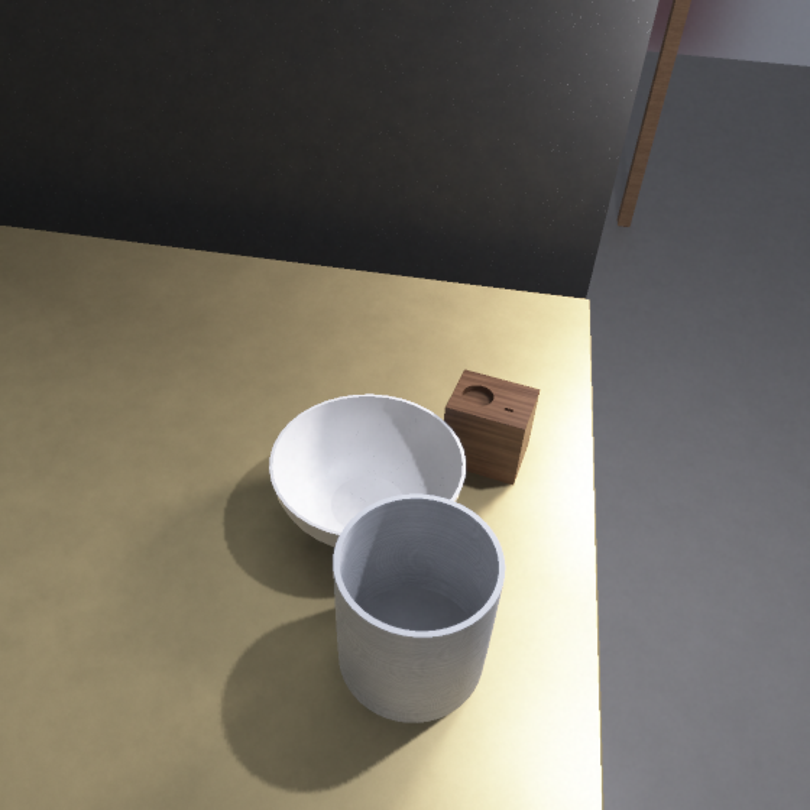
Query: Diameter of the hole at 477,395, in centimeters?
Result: 3.1
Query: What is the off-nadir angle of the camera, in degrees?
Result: 48
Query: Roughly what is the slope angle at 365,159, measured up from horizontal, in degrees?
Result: 90
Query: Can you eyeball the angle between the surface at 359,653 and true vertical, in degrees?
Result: 0
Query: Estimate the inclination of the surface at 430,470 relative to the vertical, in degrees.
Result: 42
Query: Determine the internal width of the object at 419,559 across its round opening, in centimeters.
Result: 11.1
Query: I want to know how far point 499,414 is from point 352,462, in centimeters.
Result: 15.5
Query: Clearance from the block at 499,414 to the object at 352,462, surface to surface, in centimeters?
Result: 0.4
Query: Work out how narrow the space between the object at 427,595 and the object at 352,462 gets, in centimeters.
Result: 0.8
